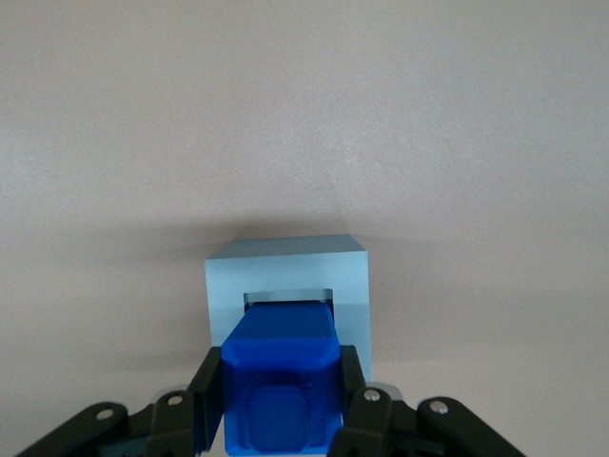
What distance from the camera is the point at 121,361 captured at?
0.287m

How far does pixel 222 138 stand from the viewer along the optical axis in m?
0.270

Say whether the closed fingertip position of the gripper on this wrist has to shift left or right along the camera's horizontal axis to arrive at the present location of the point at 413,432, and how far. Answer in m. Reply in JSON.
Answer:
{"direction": "right", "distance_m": 0.037}

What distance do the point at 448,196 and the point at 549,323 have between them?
13.2cm

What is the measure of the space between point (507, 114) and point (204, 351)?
295mm

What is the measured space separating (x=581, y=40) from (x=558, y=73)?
0.028 meters

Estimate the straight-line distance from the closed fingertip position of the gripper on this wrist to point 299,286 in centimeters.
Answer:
5.3

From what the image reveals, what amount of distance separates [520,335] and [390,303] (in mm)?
109

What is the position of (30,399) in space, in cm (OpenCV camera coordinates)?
(-22.1, 13.6, 28.9)

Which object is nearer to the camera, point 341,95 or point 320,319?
point 320,319

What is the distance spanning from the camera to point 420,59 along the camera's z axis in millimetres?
266

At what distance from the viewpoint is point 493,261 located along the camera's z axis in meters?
0.284

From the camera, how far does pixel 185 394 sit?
0.111 m

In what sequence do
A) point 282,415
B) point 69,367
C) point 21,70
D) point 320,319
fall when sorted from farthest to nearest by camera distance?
point 69,367 > point 21,70 > point 320,319 > point 282,415

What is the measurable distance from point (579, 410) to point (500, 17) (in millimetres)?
316

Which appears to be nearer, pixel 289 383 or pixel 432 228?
pixel 289 383

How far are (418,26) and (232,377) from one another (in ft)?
0.861

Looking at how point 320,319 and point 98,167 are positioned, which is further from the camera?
point 98,167

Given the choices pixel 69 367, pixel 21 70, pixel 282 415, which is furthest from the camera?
pixel 69 367

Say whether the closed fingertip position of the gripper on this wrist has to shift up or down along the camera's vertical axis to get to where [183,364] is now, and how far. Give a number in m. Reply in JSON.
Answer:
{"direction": "down", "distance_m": 0.054}

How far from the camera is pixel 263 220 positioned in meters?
0.278

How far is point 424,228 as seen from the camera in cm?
28.0

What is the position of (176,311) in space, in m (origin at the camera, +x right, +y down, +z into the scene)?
(-0.103, 0.064, 0.284)

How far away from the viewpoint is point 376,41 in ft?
0.868

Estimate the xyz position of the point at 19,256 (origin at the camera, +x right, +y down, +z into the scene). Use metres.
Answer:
(-0.221, 0.021, 0.277)

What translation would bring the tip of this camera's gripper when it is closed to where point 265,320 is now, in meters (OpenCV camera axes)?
(-0.010, -0.011, 0.017)

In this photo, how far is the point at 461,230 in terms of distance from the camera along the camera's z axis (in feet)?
0.921
